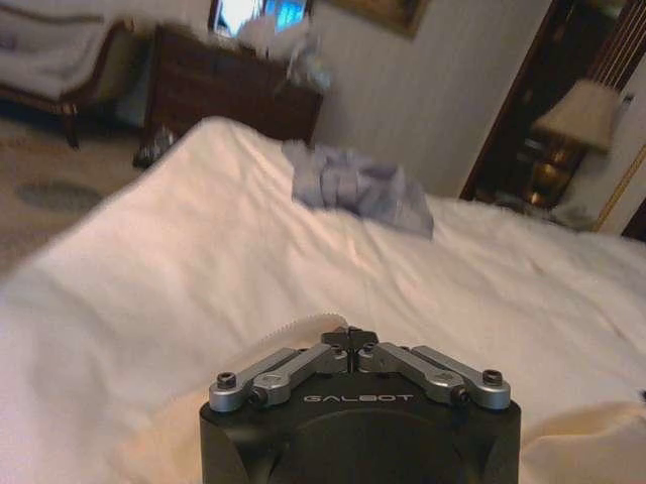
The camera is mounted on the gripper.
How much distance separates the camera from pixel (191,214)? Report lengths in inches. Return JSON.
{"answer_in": 26.5}
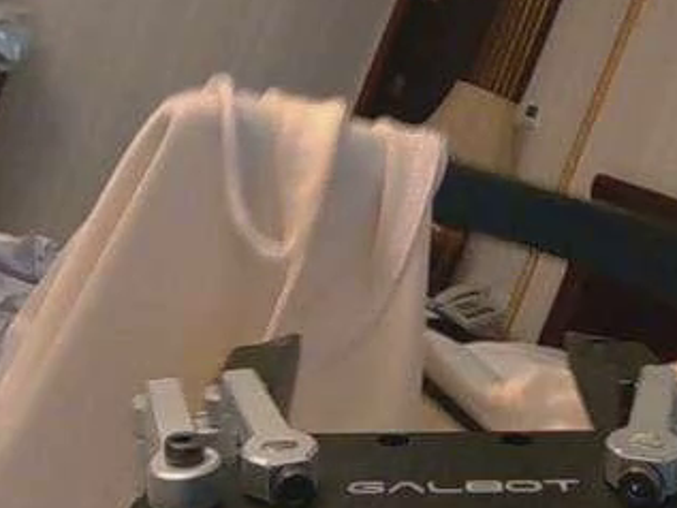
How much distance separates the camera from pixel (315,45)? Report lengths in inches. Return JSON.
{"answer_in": 155.4}
